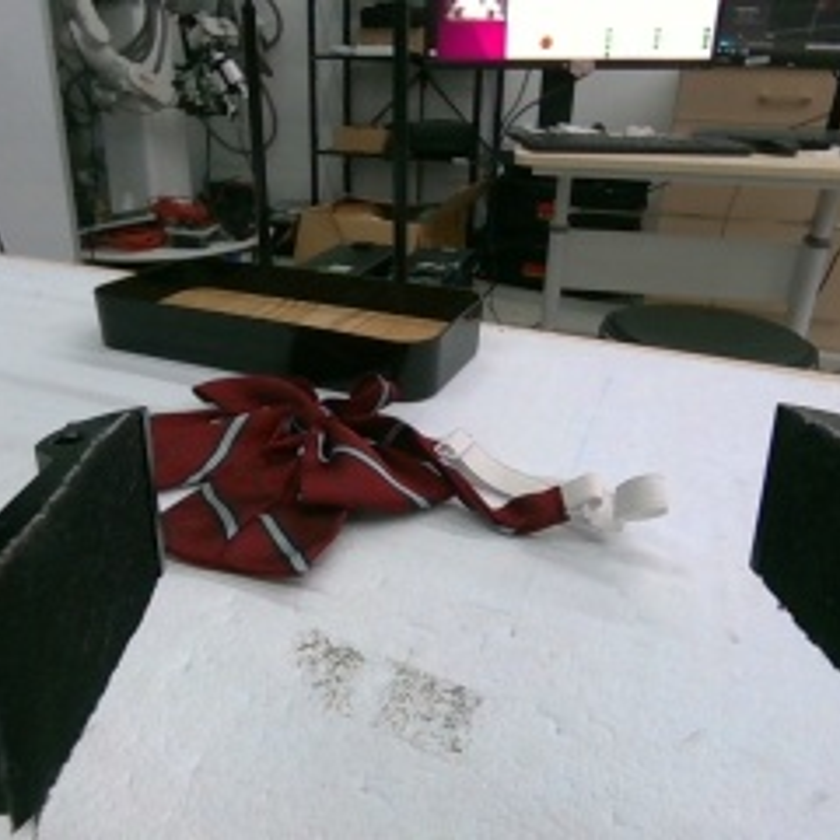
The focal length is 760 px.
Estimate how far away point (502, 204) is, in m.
2.842
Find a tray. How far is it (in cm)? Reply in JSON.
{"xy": [400, 344], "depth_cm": 34.1}
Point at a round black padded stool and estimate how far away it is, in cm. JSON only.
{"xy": [705, 330], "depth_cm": 117.7}
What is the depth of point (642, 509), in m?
0.237
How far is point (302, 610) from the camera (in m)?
0.219
